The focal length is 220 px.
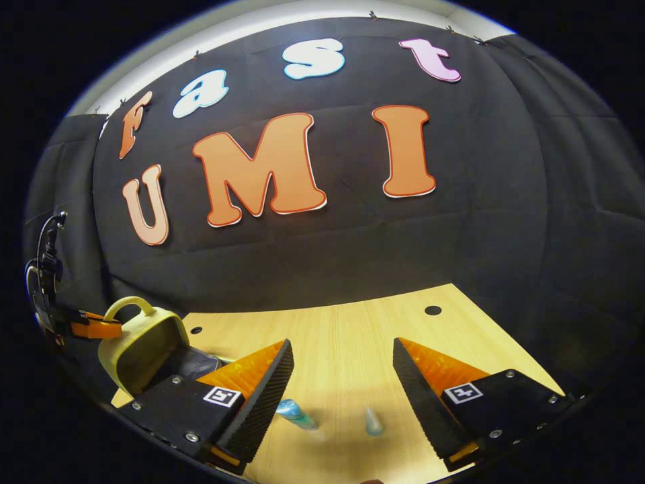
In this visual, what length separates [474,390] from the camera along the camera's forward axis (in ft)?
0.180

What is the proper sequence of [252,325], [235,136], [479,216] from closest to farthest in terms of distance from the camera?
[235,136], [479,216], [252,325]

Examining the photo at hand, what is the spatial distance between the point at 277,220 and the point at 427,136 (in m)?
0.510

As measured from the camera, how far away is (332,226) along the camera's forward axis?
23.78 inches

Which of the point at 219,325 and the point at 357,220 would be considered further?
the point at 219,325

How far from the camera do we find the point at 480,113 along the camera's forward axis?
433 mm

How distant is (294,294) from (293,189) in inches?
15.18

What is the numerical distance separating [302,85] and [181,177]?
0.464 m

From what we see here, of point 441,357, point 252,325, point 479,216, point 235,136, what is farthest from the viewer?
point 252,325

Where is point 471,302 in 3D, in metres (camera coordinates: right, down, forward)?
(0.470, 0.217, 0.540)

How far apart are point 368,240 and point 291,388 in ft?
1.637

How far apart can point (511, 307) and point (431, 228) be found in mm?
501

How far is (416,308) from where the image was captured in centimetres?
60.2

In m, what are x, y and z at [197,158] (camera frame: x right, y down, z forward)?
(-0.370, -0.279, 0.515)

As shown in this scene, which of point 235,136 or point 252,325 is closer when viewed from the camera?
point 235,136

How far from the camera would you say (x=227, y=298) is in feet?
2.377

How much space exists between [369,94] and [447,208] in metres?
0.443

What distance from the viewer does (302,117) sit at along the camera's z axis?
1.564 feet

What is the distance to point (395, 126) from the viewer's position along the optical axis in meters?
0.481

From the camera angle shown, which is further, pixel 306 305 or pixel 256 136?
pixel 306 305

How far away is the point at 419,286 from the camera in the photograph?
27.18 inches

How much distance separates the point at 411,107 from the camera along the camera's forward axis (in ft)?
1.490

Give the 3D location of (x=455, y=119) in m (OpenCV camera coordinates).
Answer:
(0.386, -0.422, 0.456)
